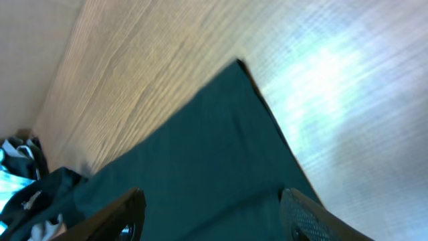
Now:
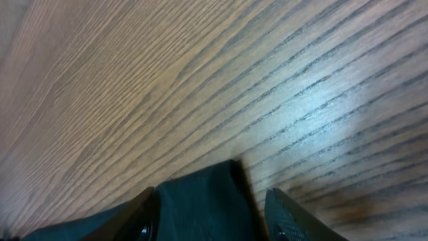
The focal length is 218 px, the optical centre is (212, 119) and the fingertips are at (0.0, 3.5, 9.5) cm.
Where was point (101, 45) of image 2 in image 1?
[145, 21]
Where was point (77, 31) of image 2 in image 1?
[125, 16]
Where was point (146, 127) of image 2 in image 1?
[184, 63]
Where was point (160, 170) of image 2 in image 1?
[197, 86]
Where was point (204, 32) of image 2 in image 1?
out of view
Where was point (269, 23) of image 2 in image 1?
out of view
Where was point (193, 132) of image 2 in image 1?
[215, 55]
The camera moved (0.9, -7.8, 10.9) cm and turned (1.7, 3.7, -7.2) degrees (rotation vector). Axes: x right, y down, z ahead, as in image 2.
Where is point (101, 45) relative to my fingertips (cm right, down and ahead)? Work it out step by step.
Match in image 1: (145, 21)
Lens distortion: small
With the camera's turn undone = (145, 21) rotated by (-1.7, -3.7, 7.2) degrees = (143, 18)
Parallax in x = 143 - 101 = 42 px
Pixels from centre = 143 - 212 = -69 px
Depth = (focal length · move right - pixels from centre · move ahead) / parallax = (218 · 0.9 - (-69) · 10.9) / 42 = (196.2 - (-752.1)) / 42 = 948.3 / 42 = 22.6 cm
Right of the camera ≈ -11.6 cm
Down from the camera ≈ -7.8 cm
From the fingertips = (right, down, depth) - fingertips = (-11.6, -7.8, 22.6) - (0.0, 3.5, 9.5) = (-11.6, -11.3, 13.1) cm
If I closed now, would that point be between the fingertips? no
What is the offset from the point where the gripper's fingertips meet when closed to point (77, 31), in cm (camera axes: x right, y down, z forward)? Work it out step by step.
Match in image 1: (125, 16)
Lens distortion: small
With the camera's turn undone = (125, 16) rotated by (-1.7, -3.7, 7.2) degrees = (123, 10)
Parallax in x = 123 - 77 = 46 px
Pixels from centre = 123 - 212 = -89 px
Depth = (focal length · move right - pixels from centre · move ahead) / parallax = (218 · 0.9 - (-89) · 10.9) / 46 = (196.2 - (-970.1)) / 46 = 1166.3 / 46 = 25.4 cm
Right of the camera ≈ -15.9 cm
Down from the camera ≈ -10.4 cm
From the fingertips = (right, down, depth) - fingertips = (-15.9, -10.4, 25.4) - (0.0, 3.5, 9.5) = (-15.9, -13.9, 15.9) cm
If I closed now, would that point be between the fingertips? no
